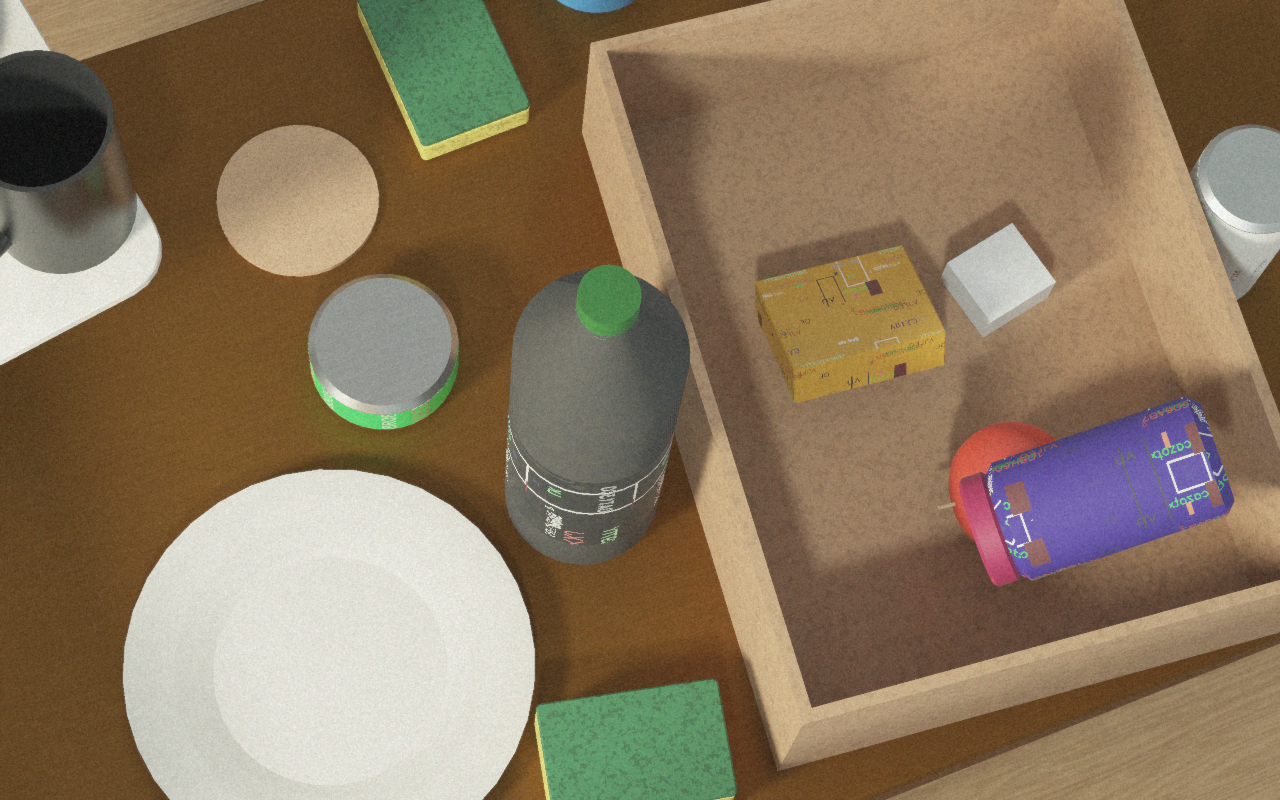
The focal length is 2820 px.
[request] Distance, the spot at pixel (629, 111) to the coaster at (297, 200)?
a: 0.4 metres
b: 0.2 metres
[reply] b
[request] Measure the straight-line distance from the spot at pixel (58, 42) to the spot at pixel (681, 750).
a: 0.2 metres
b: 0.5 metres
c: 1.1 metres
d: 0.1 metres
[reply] c
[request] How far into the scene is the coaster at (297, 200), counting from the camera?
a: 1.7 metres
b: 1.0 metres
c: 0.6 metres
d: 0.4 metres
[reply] a
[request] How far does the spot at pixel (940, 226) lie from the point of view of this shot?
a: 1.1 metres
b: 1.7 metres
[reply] b
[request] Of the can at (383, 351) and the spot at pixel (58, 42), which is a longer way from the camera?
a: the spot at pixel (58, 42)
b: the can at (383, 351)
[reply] a
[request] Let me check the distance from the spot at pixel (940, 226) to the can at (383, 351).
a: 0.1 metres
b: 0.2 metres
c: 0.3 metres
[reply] c
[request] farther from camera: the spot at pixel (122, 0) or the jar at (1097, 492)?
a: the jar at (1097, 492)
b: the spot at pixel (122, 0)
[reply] b
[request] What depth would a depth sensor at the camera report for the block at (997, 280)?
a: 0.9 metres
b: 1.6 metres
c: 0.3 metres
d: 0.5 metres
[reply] b
